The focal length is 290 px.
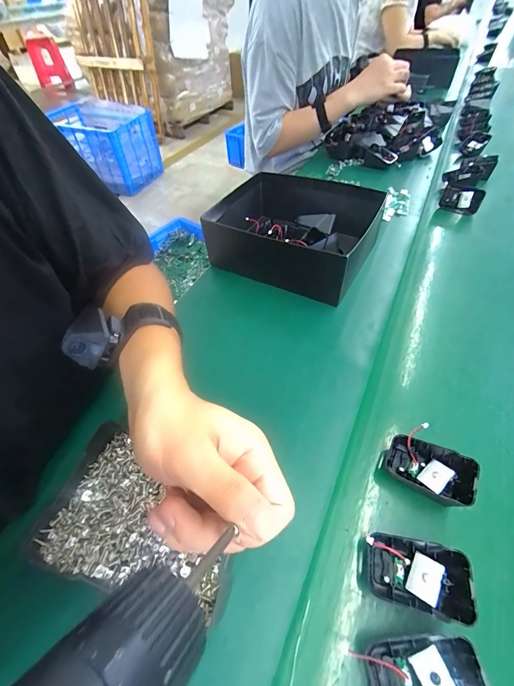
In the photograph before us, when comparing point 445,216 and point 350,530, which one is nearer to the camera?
point 350,530

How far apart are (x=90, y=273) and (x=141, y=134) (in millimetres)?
2306

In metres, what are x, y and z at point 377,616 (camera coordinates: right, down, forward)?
(0.093, 0.211, 0.227)

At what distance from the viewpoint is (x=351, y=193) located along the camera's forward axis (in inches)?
18.73

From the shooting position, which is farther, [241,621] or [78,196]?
[78,196]

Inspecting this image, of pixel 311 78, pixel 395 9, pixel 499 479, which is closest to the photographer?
pixel 499 479

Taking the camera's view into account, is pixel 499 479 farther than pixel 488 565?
Yes

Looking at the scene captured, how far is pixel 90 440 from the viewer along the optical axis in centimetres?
27.5

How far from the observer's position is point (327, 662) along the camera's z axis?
214 millimetres

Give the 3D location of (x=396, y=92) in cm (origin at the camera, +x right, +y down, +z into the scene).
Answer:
(32.2, -57.6, 67.4)

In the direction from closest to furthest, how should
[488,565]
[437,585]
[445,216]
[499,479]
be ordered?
[437,585]
[488,565]
[499,479]
[445,216]

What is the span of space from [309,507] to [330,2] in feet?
3.231

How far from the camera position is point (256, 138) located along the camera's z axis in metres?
0.752

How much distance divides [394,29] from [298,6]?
3.917 feet

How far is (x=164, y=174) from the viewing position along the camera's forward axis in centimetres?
227.5

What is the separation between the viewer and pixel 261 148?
29.98 inches

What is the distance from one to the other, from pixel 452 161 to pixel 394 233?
475 mm

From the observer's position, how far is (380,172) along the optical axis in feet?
2.249

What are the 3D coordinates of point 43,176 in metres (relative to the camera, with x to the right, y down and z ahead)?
(-0.155, -0.121, 0.214)

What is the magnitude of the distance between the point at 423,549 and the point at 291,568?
4.20 inches

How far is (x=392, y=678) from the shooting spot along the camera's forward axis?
202mm

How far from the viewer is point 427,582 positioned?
0.740 ft

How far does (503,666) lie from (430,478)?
124 millimetres
